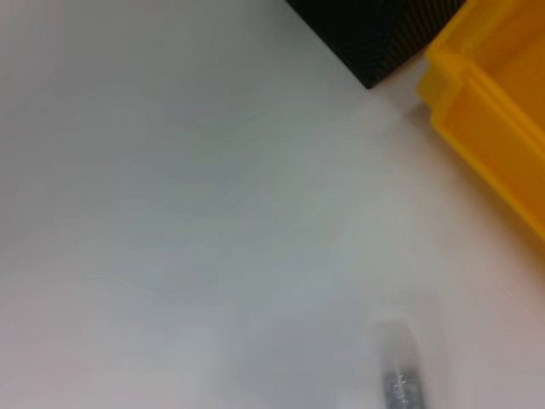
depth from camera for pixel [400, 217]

About 22.0cm.

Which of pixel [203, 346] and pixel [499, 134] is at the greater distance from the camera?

Pixel [203, 346].

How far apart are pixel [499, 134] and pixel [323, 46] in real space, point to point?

About 9.8cm.

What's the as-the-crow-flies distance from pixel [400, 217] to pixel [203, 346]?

About 9.7cm.

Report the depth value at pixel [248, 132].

About 22.7cm.

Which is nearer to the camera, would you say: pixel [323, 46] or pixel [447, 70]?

Pixel [447, 70].

